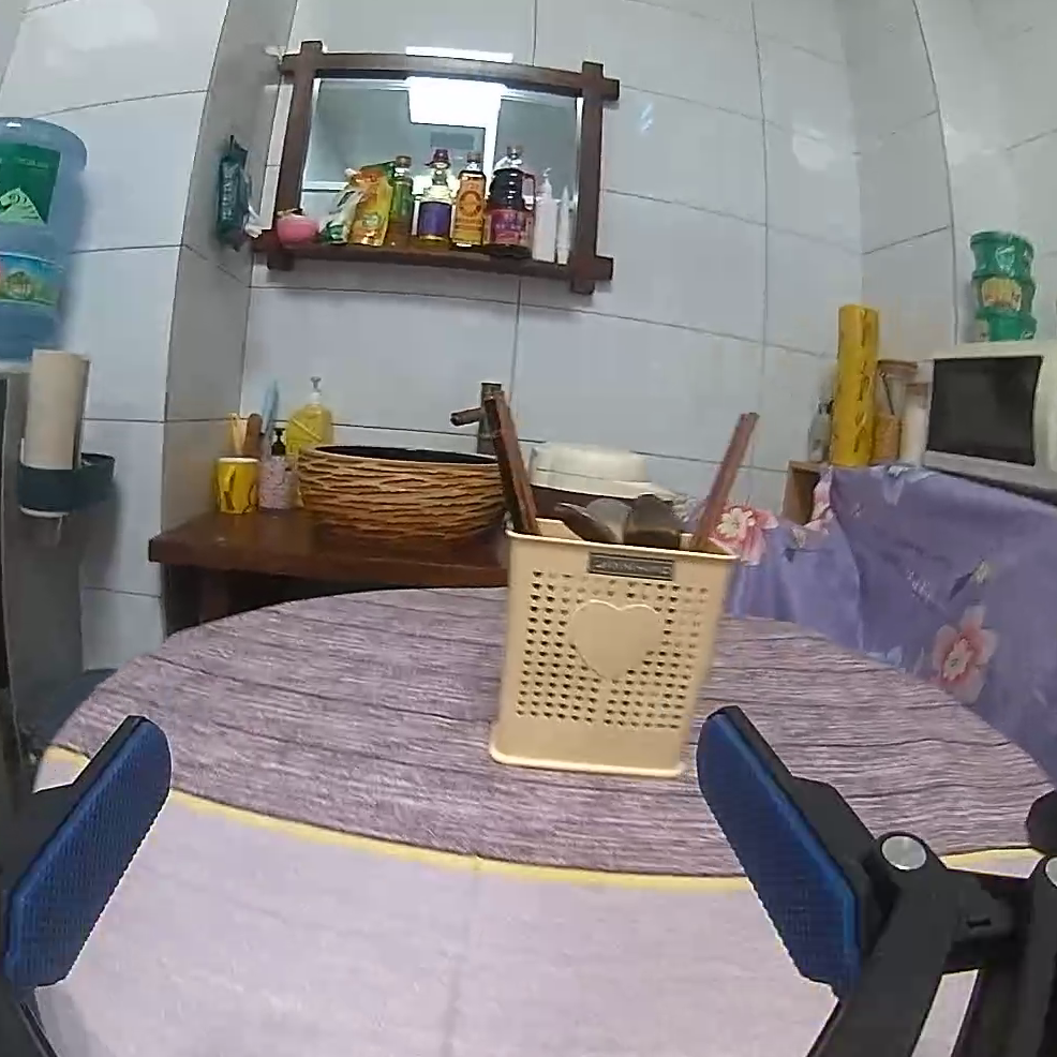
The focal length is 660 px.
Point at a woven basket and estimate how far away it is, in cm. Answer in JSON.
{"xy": [387, 493], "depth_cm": 100.1}
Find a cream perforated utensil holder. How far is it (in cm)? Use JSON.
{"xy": [607, 649], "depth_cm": 39.0}
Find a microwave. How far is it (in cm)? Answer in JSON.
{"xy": [977, 416], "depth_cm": 86.6}
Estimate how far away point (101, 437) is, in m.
1.015
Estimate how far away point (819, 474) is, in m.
1.290
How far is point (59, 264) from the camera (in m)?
0.878
